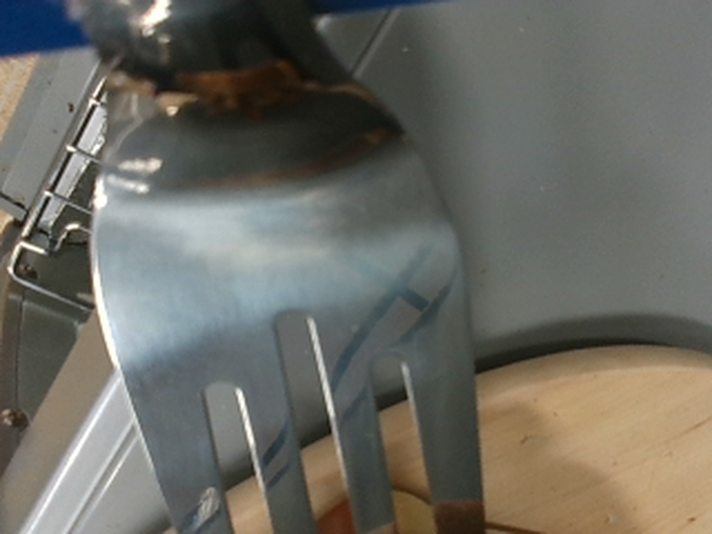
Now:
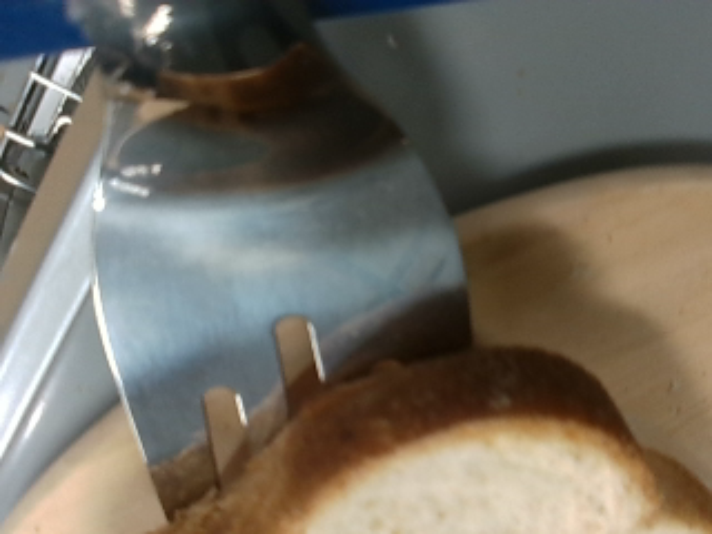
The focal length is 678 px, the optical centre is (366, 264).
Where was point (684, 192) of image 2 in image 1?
[615, 376]
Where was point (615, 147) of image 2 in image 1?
[560, 323]
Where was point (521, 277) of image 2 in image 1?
[482, 445]
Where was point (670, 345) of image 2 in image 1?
[607, 489]
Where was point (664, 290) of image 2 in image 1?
[601, 448]
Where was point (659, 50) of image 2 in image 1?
[596, 250]
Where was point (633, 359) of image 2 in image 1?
[576, 501]
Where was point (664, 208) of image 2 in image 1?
[599, 388]
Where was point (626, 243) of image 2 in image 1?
[568, 416]
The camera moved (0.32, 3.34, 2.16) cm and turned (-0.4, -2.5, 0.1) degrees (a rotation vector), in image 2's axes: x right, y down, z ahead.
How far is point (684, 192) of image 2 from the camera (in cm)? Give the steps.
Same point in image 1: (615, 376)
Lens distortion: small
Without the rotation = (615, 376) rotated by (0.4, 2.5, -0.1) degrees = (649, 373)
Disparity in y = 373 - 192 = 181 px
Pixels from centre = 373 - 264 = 109 px
Depth = (focal length · move down - pixels from centre · move ahead) / disparity = (678 · 3.34 - 109 · 2.16) / 181 = (2264.52 - 235.44) / 181 = 2029.08 / 181 = 11.2 cm
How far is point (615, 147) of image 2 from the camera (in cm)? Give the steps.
Same point in image 1: (560, 323)
Lens distortion: small
Without the rotation = (560, 323) rotated by (0.4, 2.5, -0.1) degrees = (592, 319)
Disparity in y = 319 - 147 = 172 px
Pixels from centre = 319 - 264 = 55 px
Depth = (focal length · move down - pixels from centre · move ahead) / disparity = (678 · 3.34 - 55 · 2.16) / 172 = (2264.52 - 118.8) / 172 = 2145.72 / 172 = 12.5 cm
